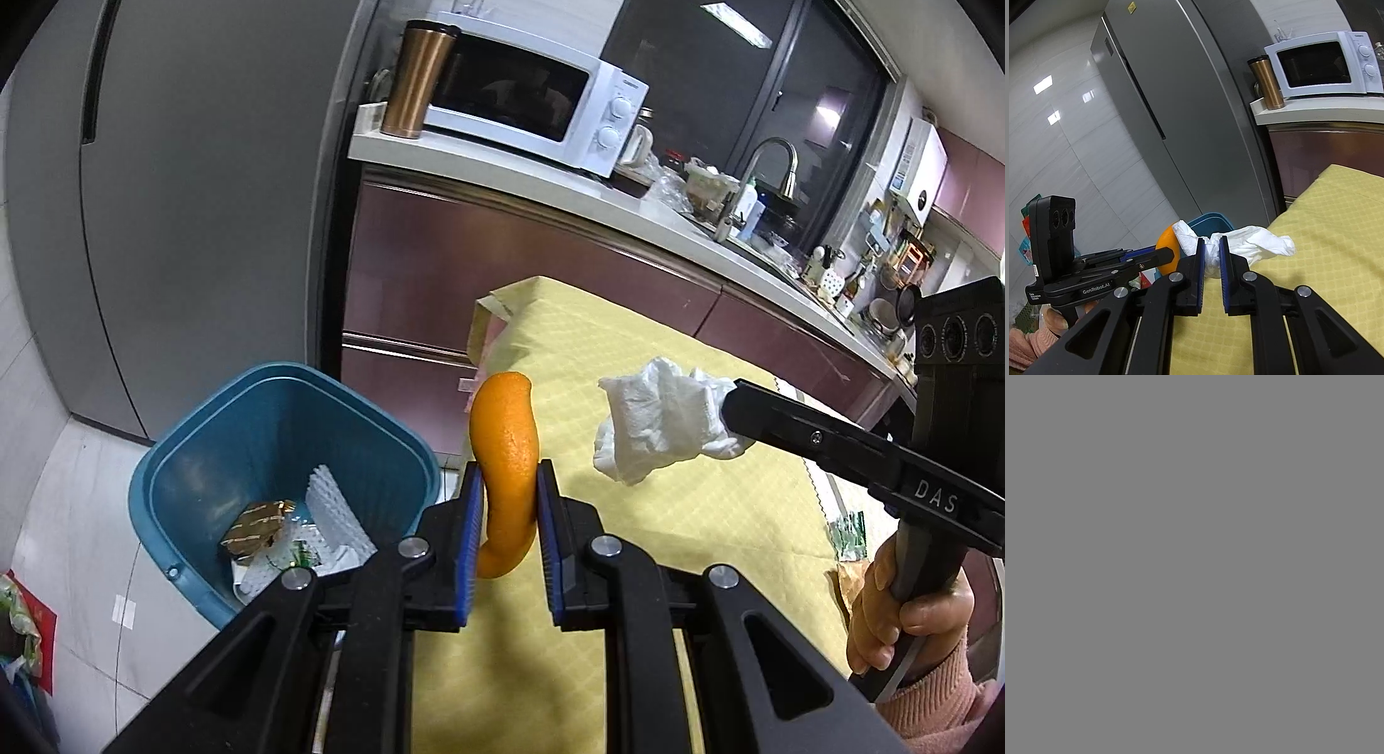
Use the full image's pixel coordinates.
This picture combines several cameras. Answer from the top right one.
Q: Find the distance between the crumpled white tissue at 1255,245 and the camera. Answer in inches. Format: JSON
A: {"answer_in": 5.1}
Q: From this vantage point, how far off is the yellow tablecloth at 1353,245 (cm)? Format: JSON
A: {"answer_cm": 14.7}
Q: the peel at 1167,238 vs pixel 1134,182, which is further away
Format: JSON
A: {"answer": "pixel 1134,182"}
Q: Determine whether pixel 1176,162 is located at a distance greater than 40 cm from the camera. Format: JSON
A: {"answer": true}
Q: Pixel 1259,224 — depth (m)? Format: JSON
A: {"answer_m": 0.777}
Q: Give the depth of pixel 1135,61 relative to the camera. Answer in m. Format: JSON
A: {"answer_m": 0.651}
